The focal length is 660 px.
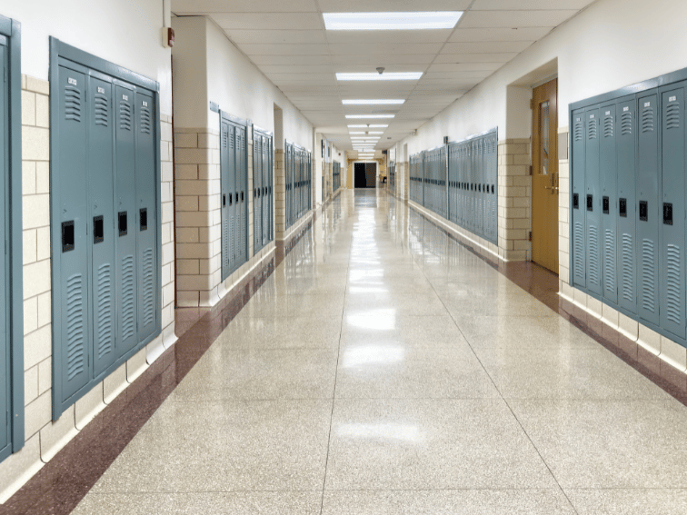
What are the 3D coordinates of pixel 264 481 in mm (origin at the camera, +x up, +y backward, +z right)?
(-884, -2608, -309)

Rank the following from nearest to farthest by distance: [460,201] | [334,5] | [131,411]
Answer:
1. [131,411]
2. [334,5]
3. [460,201]

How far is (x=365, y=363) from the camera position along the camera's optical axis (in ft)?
13.9

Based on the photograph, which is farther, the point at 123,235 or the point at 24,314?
the point at 123,235

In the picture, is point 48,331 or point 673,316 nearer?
point 48,331

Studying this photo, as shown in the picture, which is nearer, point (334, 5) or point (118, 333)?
point (118, 333)

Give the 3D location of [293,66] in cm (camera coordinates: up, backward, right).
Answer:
(253, -875, -67)

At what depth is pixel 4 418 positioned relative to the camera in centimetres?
251

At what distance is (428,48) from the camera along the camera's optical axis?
7.56m

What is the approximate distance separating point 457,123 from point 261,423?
35.6ft

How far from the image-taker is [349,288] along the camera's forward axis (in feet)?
22.9

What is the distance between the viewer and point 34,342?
2.79 metres

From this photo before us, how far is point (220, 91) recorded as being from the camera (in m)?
6.67

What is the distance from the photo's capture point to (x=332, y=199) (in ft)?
95.6

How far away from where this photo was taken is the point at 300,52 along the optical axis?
7.72 m

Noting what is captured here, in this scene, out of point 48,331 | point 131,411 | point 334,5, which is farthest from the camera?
point 334,5

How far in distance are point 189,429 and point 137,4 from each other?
2.63m

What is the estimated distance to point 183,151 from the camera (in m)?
6.14

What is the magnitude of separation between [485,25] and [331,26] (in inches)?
59.5

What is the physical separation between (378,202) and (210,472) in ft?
80.7

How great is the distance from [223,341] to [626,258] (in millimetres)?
3057

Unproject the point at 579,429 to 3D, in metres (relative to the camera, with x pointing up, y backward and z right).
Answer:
(-0.81, -3.12, 1.12)

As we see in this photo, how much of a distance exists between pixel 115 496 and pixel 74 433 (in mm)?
756
